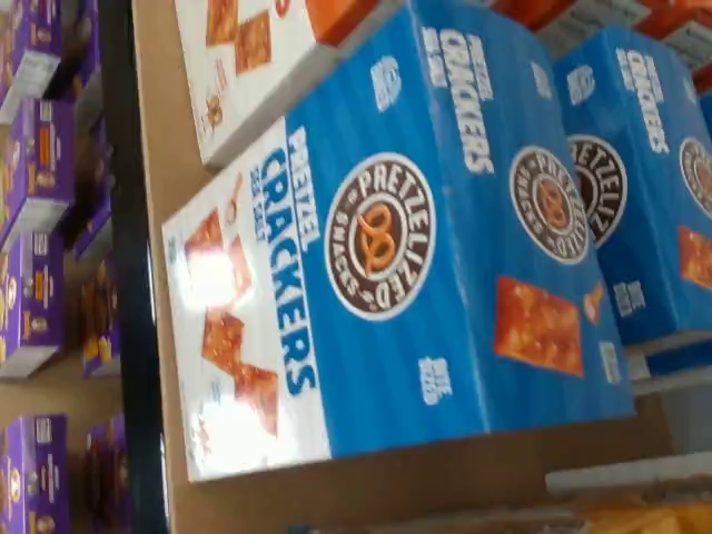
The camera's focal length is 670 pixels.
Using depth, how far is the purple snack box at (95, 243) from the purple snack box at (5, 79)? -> 10.2 inches
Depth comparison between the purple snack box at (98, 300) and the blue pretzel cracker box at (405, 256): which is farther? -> the purple snack box
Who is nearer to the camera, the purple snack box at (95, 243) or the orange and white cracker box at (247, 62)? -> the orange and white cracker box
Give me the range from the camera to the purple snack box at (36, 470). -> 27.8 inches
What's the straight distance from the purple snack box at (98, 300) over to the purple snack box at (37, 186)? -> 7.1 inches
